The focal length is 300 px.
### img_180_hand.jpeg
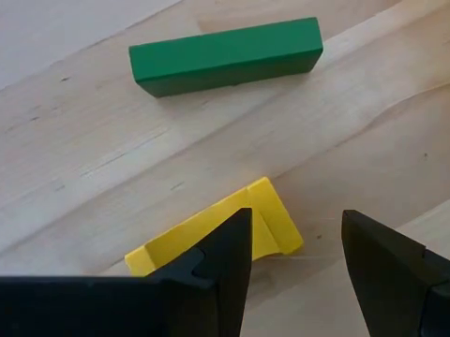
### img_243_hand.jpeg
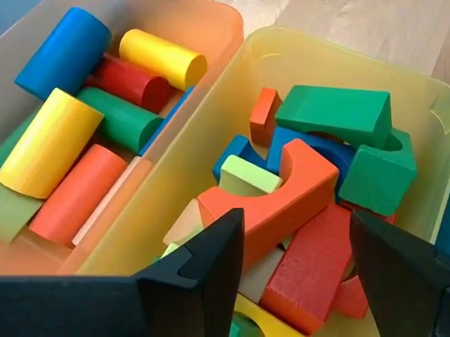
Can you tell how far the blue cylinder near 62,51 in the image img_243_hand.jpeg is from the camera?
18.7 cm.
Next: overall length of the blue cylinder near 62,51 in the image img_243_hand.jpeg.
6.3 cm, roughly.
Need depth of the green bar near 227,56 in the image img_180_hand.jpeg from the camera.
Estimated at 11.9 cm.
